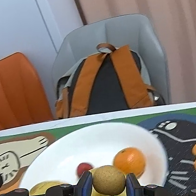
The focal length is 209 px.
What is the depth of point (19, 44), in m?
1.011
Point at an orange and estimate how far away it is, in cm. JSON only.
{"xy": [130, 161], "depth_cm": 25.9}
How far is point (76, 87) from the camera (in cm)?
70.8
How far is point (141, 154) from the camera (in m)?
0.266
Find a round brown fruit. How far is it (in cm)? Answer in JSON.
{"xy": [109, 179], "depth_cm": 13.4}
